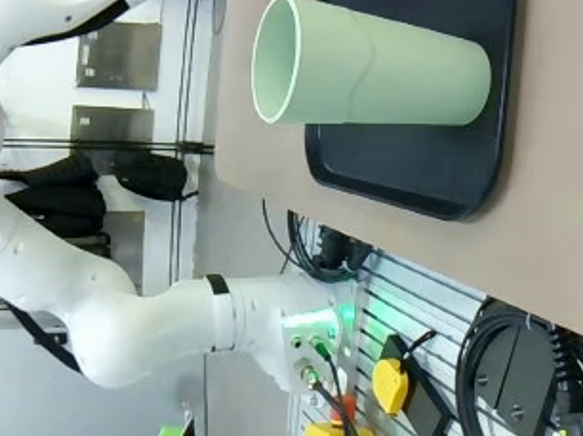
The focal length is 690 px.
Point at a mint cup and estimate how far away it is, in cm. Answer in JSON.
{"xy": [328, 63], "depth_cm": 42.0}
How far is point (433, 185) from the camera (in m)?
0.56
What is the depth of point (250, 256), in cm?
358.5
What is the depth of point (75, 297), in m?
0.88
